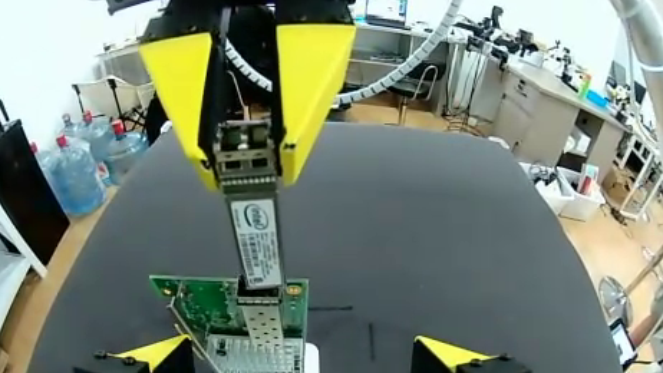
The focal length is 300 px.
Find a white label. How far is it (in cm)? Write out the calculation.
Pixel: (253, 215)
Edge pixels: (239, 245), (276, 241)
Apparent size = sqrt((276 - 239)^2 + (245 - 241)^2) = 37 px
True size: about 1.2 cm
Distance from the camera = focal length * true size / apparent size = 300 * 1.2 / 37 = 9.7 cm
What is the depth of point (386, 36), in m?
2.14
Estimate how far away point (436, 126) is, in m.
2.18
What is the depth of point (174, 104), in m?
0.09
